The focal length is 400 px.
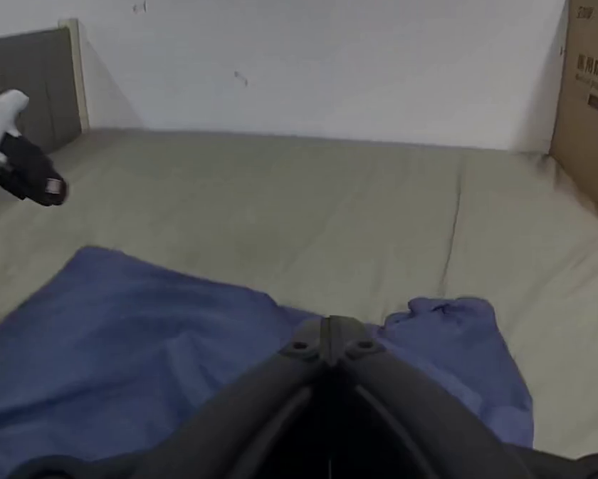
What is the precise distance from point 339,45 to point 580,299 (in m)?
0.855

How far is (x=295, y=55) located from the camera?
1.032m

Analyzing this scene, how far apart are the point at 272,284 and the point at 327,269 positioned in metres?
0.084

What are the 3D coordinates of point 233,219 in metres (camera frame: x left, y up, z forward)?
(0.117, 0.034, 0.716)

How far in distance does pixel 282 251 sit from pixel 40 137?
899 millimetres

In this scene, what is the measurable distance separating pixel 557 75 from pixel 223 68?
976mm

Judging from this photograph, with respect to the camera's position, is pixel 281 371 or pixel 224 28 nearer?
pixel 281 371

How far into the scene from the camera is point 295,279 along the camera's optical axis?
0.569 m

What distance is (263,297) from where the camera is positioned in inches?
20.91

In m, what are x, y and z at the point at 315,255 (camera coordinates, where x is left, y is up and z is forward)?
(-0.025, -0.025, 0.620)

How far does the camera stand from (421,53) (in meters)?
0.962

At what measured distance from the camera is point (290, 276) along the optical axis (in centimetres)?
57.2

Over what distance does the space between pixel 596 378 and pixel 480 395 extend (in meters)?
0.154

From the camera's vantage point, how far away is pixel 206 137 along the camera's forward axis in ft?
3.701

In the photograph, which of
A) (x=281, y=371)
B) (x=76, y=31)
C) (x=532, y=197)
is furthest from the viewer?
(x=76, y=31)

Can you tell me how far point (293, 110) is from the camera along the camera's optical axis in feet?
3.667

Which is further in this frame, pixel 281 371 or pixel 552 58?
pixel 552 58

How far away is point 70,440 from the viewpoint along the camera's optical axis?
1.087ft

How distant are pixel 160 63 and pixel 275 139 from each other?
0.444 metres

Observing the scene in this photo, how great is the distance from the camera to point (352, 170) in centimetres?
91.1

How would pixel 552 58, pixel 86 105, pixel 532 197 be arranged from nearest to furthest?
pixel 532 197, pixel 552 58, pixel 86 105

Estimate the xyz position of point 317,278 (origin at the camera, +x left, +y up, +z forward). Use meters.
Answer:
(-0.025, -0.055, 0.568)

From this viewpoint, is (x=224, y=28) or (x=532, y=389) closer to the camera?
(x=532, y=389)
